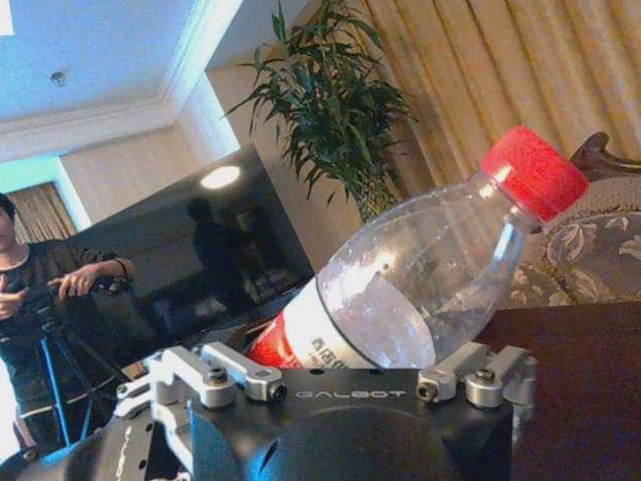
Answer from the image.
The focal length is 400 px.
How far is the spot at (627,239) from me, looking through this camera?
Roughly 121.8 cm from the viewpoint.

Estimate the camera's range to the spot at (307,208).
Roughly 292.4 cm.

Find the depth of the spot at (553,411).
Close to 35.5 cm.

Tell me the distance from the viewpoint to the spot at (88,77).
It's roughly 253.9 cm from the lens.

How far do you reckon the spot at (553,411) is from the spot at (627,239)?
Close to 114.3 cm.

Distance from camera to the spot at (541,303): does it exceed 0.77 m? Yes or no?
yes

